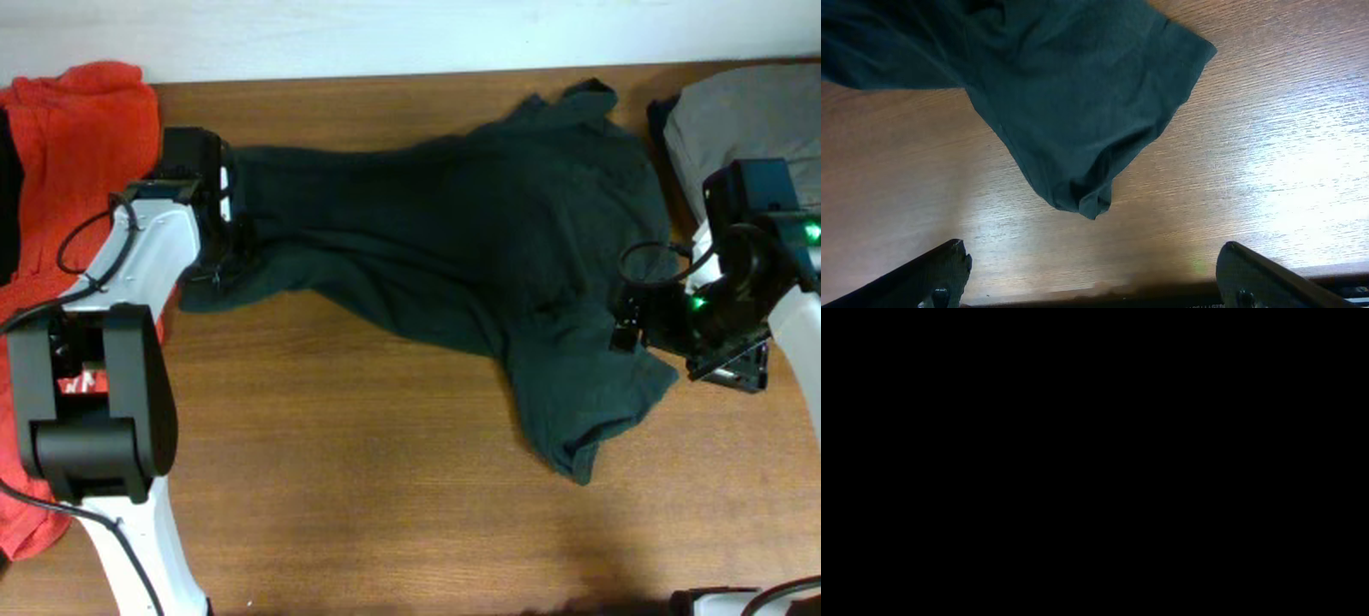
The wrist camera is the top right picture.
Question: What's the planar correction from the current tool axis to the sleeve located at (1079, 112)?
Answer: 1.3 centimeters to the left, 0.1 centimeters up

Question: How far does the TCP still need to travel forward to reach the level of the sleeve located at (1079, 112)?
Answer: around 16.9 centimeters

